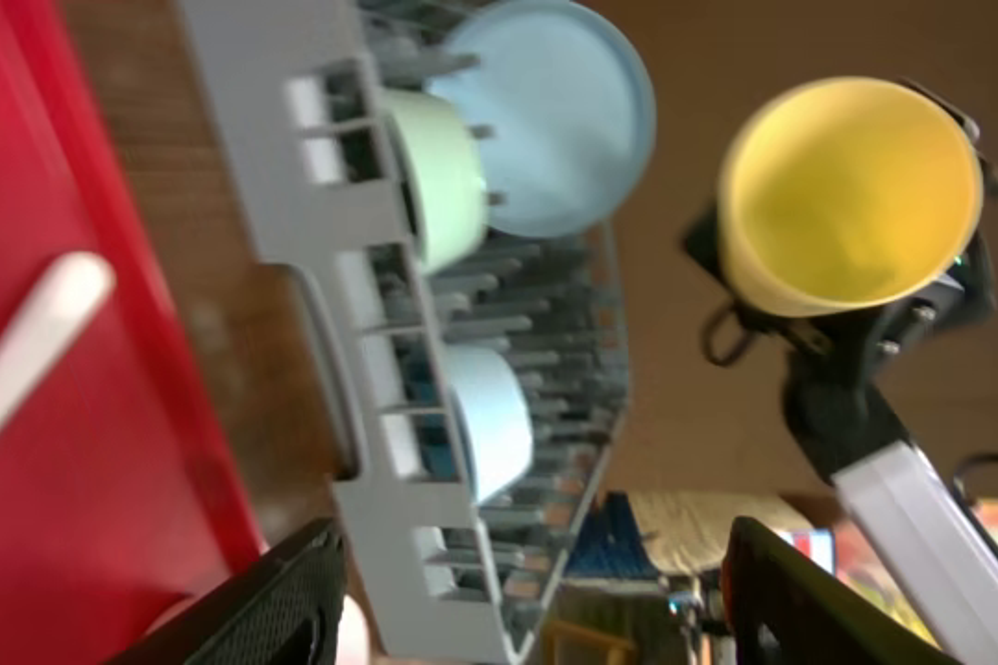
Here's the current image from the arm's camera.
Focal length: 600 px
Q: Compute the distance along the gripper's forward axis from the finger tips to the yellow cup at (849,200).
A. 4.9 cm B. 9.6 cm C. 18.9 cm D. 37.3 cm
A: C
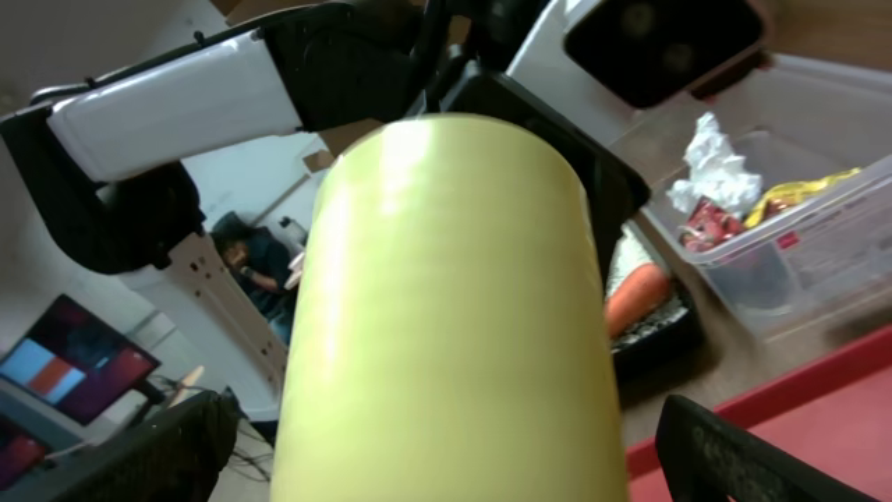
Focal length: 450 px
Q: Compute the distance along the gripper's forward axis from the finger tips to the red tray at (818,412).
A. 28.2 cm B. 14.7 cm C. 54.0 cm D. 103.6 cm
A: B
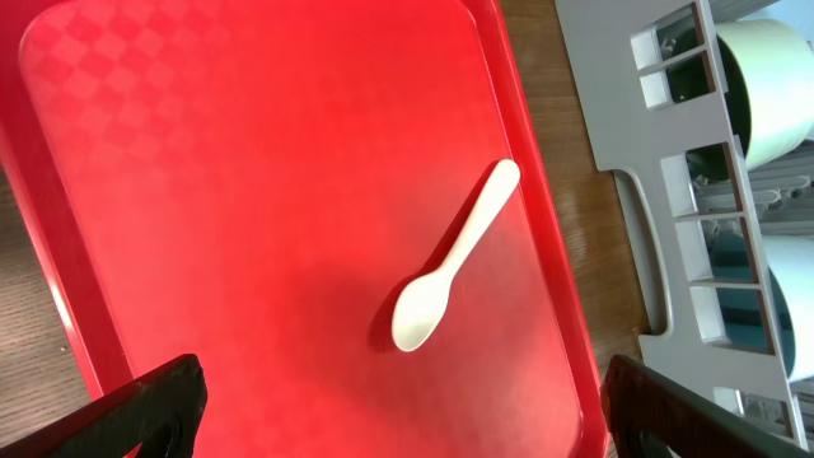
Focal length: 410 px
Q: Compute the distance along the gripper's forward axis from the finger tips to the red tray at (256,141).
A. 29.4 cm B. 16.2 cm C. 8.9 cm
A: B
